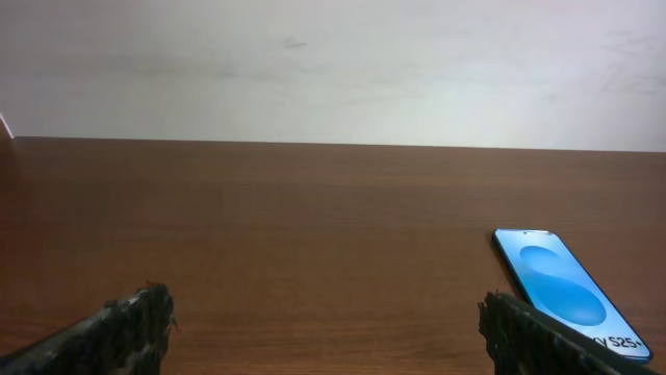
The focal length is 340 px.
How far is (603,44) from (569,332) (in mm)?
669

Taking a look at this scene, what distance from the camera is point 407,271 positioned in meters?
0.347

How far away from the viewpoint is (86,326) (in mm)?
68

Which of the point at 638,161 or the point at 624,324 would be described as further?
the point at 638,161

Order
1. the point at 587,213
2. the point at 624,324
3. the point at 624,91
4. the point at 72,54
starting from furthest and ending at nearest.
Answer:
the point at 624,91 > the point at 72,54 > the point at 587,213 > the point at 624,324

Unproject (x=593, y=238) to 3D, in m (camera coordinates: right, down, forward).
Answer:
(0.315, 0.060, 0.405)

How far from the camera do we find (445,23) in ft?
1.731

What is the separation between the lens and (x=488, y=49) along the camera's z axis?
21.55 inches

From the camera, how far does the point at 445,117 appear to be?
1.986 ft

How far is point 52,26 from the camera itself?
52.5cm

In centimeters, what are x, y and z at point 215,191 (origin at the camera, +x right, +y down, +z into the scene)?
(-16.3, 0.4, 46.9)

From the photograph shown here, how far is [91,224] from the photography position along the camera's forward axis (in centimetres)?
39.5

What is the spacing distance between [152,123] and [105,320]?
621 mm

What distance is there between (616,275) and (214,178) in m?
0.505

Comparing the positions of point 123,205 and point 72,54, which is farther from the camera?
point 72,54

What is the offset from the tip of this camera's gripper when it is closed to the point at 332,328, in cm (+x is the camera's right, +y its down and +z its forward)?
(0.0, 8.5, 18.9)

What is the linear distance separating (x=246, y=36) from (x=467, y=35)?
35.4 cm

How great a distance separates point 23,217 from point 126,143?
22.7 cm

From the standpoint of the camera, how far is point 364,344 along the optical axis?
27.3 centimetres

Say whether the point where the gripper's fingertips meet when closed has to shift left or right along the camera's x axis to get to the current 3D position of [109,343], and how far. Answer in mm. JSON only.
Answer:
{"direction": "left", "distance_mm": 46}

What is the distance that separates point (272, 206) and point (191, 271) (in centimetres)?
13.5

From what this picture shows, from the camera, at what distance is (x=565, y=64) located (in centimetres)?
55.9

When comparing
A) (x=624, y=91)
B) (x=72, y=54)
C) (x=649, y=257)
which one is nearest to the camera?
(x=649, y=257)

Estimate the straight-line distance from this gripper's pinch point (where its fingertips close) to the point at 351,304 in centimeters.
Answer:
22.5

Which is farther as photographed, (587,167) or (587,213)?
(587,167)

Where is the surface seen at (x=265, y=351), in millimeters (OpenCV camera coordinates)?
(-53, 128, 264)

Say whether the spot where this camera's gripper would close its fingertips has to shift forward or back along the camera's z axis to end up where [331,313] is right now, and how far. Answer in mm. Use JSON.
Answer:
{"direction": "forward", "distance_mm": 203}
